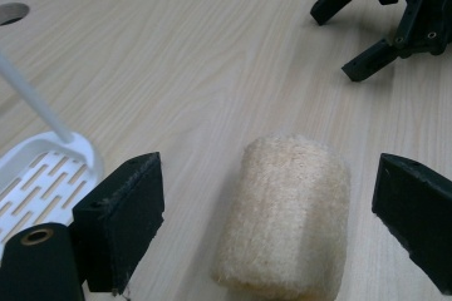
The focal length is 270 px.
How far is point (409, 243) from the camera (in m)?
0.080
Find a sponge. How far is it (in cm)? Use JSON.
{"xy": [280, 255], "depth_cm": 10.8}
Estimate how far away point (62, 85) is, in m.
0.247
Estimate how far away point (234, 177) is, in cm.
19.7
